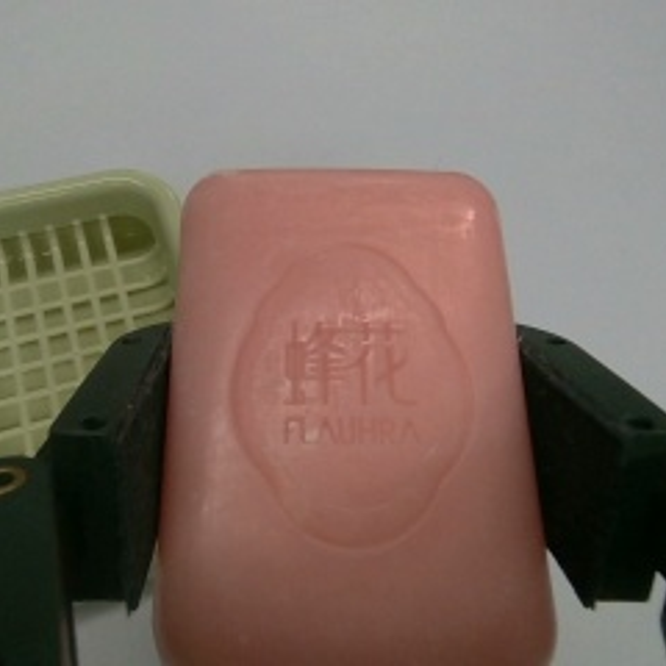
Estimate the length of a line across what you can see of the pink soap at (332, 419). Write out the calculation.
Physical size ≈ 4.8 cm
Edge pixels: (170, 419), (523, 419)
Apparent size = 523 − 170 = 353 px
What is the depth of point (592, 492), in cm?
7.2
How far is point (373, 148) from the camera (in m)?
0.257
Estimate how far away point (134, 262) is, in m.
0.201
